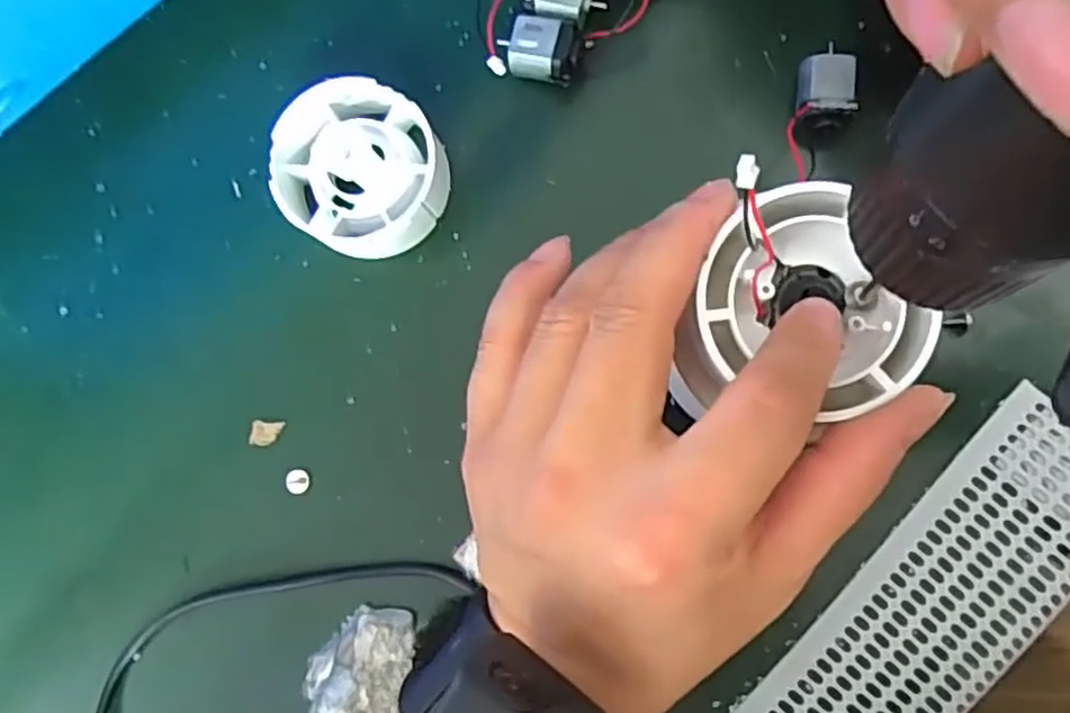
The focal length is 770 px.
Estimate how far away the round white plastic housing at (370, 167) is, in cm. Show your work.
Endpoints: (359, 76), (359, 259)
Physical span ≈ 6.1 cm
Apparent span = 259 - 76 = 183 px
Distance from the camera = focal length * physical span / apparent span = 770 * 6.1 / 183 = 25.7 cm
